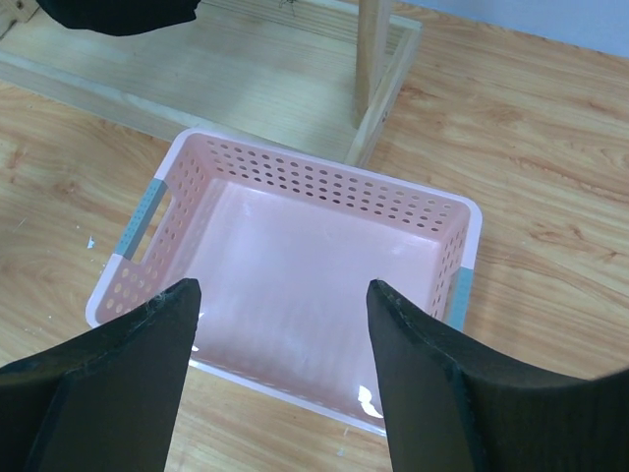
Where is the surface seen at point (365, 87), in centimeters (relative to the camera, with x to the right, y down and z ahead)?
(5.1, -14.9, 42.4)

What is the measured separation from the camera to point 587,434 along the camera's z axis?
0.043 m

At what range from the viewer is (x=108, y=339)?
0.088 meters

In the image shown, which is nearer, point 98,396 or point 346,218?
point 98,396

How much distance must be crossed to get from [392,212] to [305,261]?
0.102m

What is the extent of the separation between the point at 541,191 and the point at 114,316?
45.4 cm

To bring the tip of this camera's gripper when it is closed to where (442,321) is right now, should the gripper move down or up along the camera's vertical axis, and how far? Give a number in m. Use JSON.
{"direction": "down", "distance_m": 0.053}

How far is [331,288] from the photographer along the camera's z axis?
1.413 ft

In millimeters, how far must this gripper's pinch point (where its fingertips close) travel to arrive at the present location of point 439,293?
278

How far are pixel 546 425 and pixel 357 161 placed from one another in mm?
394

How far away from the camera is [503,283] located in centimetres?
43.0

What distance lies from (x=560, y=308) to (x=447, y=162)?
190mm

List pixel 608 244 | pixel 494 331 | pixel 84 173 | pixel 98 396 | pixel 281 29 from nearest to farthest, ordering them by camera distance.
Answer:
pixel 98 396 < pixel 494 331 < pixel 608 244 < pixel 84 173 < pixel 281 29

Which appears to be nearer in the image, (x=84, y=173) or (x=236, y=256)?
(x=236, y=256)

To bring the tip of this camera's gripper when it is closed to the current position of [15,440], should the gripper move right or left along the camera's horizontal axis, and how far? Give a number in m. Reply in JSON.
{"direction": "left", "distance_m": 0.029}

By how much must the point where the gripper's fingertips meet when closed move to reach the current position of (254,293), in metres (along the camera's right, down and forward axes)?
(-0.051, 0.040, 0.282)

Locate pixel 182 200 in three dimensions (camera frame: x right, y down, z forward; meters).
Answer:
(-0.137, -0.037, 0.432)

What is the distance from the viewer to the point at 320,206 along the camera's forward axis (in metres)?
0.461

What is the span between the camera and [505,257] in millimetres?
441

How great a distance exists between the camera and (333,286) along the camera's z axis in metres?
0.432

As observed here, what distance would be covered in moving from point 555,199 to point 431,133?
0.500ft

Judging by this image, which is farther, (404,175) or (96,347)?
(404,175)

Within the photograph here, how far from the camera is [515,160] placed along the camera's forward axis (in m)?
0.485

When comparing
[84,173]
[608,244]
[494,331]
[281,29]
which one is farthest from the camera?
[281,29]

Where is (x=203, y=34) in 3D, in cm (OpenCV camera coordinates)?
(-15.1, -27.5, 56.9)

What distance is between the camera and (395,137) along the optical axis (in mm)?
502

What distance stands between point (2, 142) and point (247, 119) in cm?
31.4
